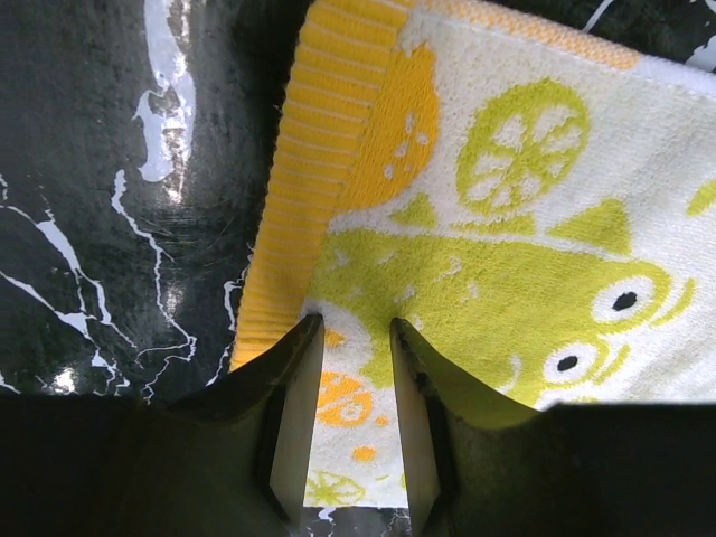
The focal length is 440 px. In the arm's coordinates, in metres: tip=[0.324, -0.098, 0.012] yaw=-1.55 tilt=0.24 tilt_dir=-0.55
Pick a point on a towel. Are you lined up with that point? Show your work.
Towel: at (493, 173)
Going straight down, the gripper lands at: (353, 327)
Offset right in the picture ≈ 0.037 m
Offset up in the picture ≈ 0.056 m
Picture right, in the arm's axes = (cos(yaw), sin(yaw)) = (cos(-1.55), sin(-1.55)) = (0.021, -1.000)
Picture up, in the arm's axes = (-sin(yaw), cos(yaw)) = (1.000, 0.021)
Move = offset right · picture right + offset up · picture up = 0.037 · (0.021, -1.000) + 0.056 · (1.000, 0.021) = (0.057, -0.036) m
Target = tip + move = (0.324, -0.098) + (0.057, -0.036) = (0.381, -0.134) m
Length of the move = √(0.057² + (-0.036)²) = 0.067 m
Lined up (within 0.02 m)? 0.067 ≥ 0.02, so no
